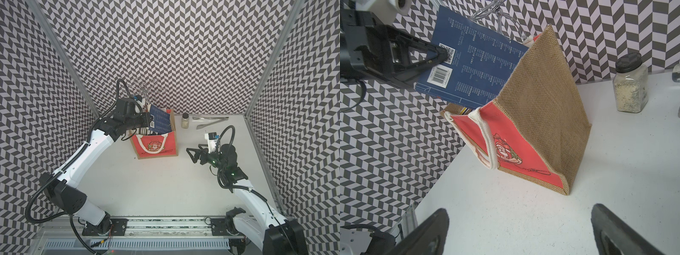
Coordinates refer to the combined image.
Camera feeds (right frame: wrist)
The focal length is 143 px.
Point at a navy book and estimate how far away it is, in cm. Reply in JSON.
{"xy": [472, 66], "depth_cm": 26.5}
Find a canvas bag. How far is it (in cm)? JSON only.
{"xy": [539, 106], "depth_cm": 23.1}
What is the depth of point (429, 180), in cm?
70.3
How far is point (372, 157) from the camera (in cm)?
55.7
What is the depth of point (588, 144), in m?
0.341
